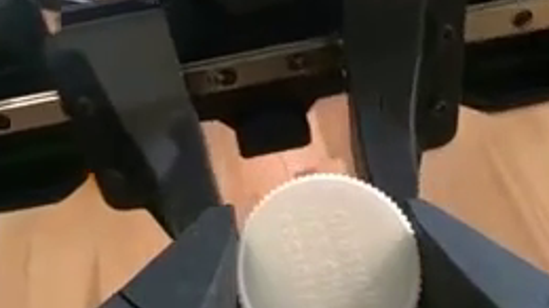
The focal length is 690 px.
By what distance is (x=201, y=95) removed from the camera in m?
0.186

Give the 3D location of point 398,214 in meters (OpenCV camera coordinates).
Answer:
(0.017, 0.008, 0.098)

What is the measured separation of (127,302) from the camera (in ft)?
0.236

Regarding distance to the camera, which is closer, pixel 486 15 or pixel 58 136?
pixel 486 15

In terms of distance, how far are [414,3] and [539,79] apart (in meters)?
0.050

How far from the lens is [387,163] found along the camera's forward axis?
0.462 feet

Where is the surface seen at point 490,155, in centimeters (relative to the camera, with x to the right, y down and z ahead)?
(16.8, 0.0, 53.9)

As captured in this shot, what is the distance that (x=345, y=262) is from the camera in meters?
0.096

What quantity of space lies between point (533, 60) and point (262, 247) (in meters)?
0.111

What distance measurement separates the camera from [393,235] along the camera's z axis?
0.097m

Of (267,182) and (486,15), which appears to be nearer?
(486,15)

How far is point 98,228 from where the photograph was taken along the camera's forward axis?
0.632 m

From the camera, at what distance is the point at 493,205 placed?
515 mm

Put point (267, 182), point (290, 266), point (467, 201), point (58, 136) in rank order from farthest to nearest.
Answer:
point (267, 182)
point (467, 201)
point (58, 136)
point (290, 266)

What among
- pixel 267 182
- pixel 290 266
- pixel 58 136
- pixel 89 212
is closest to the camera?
pixel 290 266

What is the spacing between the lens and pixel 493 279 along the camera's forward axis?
80mm

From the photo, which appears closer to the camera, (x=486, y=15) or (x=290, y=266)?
(x=290, y=266)

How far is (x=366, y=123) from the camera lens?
0.145 m

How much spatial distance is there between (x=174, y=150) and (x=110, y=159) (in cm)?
2.1

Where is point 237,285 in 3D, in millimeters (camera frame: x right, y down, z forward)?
(-5, 18, 95)

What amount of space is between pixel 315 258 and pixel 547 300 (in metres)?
0.032

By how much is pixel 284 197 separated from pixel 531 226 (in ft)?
1.446
